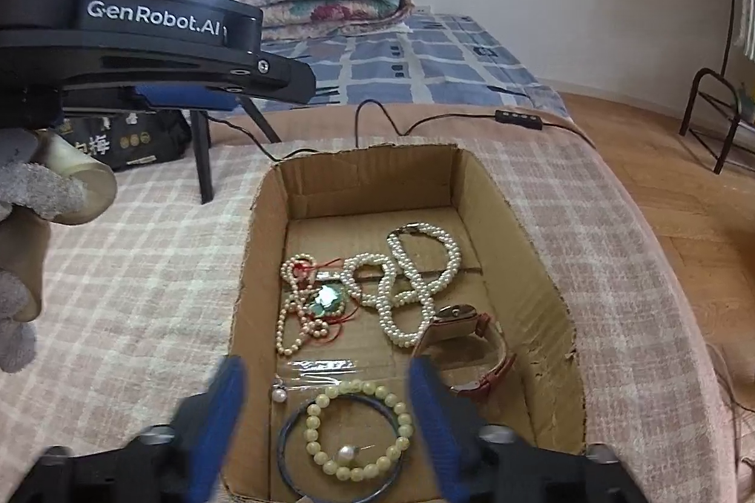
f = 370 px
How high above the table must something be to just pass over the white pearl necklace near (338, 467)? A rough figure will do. Its top is 16 mm up.
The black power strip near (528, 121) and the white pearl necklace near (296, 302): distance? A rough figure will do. Straight line: 405 mm.
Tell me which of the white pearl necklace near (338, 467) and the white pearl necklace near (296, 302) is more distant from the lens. The white pearl necklace near (296, 302) lies farther out.
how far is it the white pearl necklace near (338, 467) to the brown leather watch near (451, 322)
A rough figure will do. Just about 108 mm.
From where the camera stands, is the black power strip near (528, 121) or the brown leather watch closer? The brown leather watch is closest.
